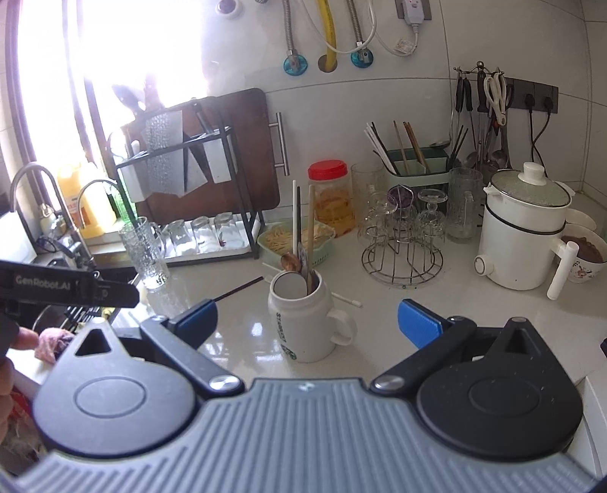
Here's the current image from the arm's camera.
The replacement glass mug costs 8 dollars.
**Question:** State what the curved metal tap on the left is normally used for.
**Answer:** Running water into the sink.

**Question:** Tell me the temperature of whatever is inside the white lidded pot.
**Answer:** I can't tell its temperature from the photo.

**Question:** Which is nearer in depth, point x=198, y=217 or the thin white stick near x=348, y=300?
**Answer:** the thin white stick near x=348, y=300

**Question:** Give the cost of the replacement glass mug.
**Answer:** 8 dollars.

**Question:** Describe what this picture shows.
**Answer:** A gripper reaches over a light kitchen counter holding a white jug with sticks in it, glasses, a wire rack, a red-lidded jar and a white lidded pot, with a sink and window on the left.

